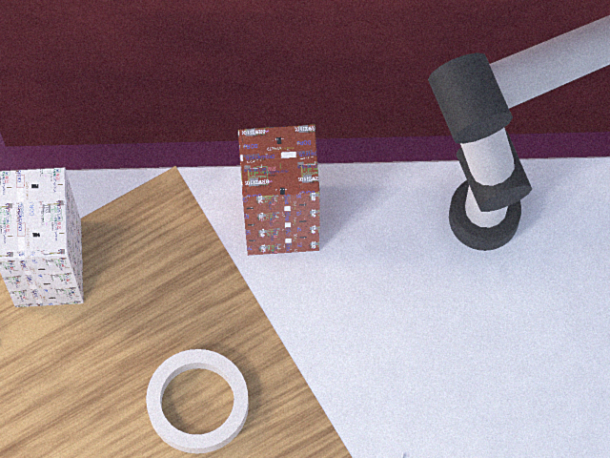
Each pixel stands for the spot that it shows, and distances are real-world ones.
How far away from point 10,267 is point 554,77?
1.876ft

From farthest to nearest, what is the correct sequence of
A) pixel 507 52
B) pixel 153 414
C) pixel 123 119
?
pixel 123 119 → pixel 507 52 → pixel 153 414

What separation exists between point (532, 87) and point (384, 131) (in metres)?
0.988

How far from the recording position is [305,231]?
241.9cm

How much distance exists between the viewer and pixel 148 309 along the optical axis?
2.466 meters

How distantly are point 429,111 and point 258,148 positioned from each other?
78.8 cm

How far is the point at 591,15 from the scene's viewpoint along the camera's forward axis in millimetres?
2788

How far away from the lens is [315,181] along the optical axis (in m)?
2.310

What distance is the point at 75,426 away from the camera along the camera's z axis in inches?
95.57

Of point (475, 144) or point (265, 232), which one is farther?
point (265, 232)

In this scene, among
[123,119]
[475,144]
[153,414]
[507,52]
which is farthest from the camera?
[123,119]

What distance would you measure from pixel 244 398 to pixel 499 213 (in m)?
0.324

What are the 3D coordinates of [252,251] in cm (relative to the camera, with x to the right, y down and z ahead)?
(-5.6, 2.3, 247.1)

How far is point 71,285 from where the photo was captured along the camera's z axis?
2.404 m

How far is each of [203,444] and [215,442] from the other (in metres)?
0.013

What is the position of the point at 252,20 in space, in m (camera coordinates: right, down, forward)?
(-0.062, -0.246, 2.777)

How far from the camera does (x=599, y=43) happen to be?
7.373ft

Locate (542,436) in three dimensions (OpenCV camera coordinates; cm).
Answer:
(24.5, 21.3, 242.3)

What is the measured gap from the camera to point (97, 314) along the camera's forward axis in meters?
2.464

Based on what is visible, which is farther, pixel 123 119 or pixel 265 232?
pixel 123 119

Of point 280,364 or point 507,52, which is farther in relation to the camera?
point 507,52

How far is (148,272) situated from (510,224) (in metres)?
0.383

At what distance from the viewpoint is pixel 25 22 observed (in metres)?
2.765
